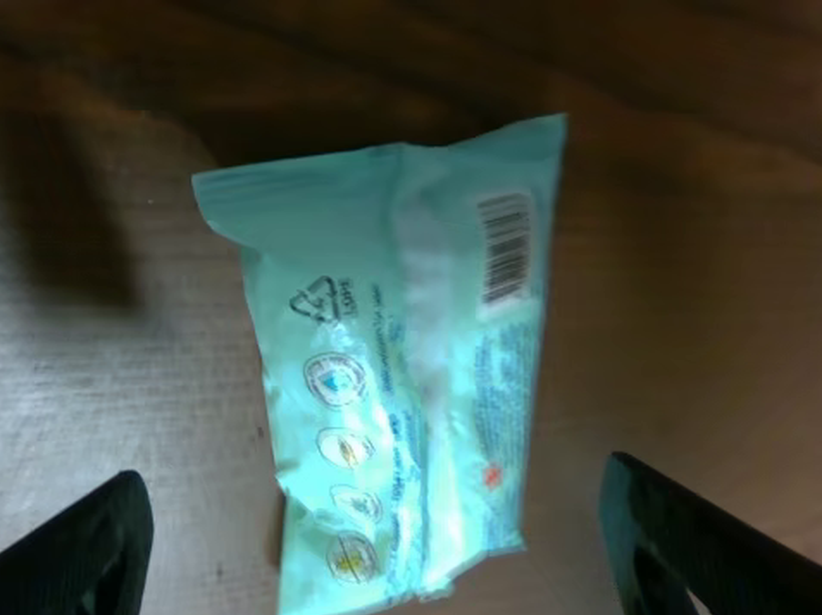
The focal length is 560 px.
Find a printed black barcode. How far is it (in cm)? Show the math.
Position in the image: (505, 209)
Edge pixels: (503, 195), (507, 300)
Size in the image = √((507 − 503)² + (300 − 195)²) = 105 px
Physical size ≈ 2.4 cm
Distance = focal length × physical size / size in the image = 560 × 2.4 / 105 = 12.8 cm
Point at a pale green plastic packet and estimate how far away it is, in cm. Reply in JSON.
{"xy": [390, 233], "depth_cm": 11.1}
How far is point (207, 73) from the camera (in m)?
0.11
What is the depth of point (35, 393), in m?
0.12
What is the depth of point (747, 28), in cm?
15.8
